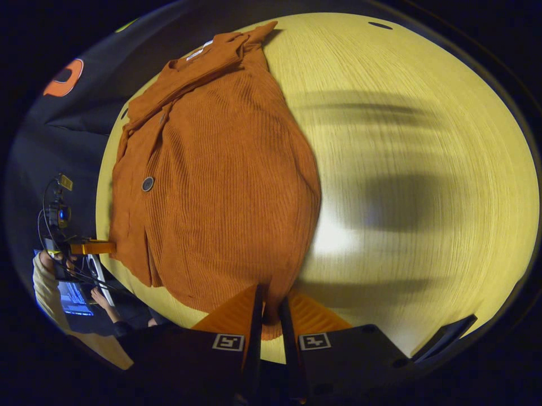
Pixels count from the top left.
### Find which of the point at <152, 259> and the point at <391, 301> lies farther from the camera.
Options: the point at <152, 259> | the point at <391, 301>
the point at <152, 259>

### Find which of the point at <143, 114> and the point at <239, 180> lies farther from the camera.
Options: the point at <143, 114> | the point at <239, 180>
the point at <143, 114>

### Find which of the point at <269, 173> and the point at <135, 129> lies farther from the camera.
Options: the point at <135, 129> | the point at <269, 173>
the point at <135, 129>

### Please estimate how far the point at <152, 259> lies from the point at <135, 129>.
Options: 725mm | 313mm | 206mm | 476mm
313mm

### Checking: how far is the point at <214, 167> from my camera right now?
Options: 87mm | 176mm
176mm

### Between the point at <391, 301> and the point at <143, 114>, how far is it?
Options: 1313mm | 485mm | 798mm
485mm

